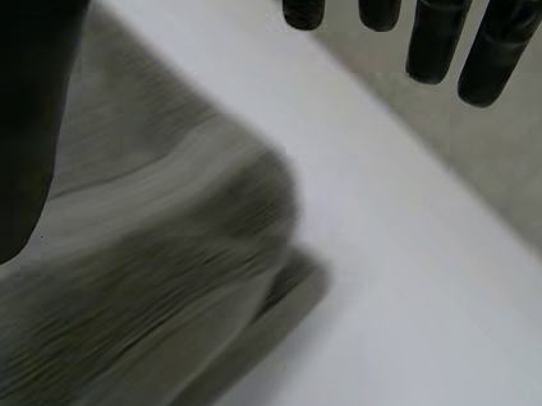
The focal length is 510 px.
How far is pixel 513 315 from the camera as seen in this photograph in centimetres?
51.1

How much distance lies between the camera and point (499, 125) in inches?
23.08

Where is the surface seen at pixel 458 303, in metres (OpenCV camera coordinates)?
(0.182, 0.098, 0.484)

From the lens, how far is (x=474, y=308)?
489 millimetres

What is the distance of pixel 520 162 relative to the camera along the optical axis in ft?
1.916

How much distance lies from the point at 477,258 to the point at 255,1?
41.5 cm

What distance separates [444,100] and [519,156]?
0.111 meters

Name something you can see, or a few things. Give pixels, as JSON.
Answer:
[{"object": "towel", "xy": [122, 294]}]

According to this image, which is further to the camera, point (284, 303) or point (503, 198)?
point (503, 198)

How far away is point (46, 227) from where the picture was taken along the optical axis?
0.310 meters

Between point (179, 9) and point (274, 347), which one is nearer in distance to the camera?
point (274, 347)

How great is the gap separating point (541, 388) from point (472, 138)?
0.292m

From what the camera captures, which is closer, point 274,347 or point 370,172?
point 274,347

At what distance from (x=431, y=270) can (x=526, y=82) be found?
249 mm

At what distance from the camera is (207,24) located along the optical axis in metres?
0.559

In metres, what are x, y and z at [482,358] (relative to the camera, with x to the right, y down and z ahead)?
(0.193, 0.141, 0.450)

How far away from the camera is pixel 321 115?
0.562 m

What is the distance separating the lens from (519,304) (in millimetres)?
527
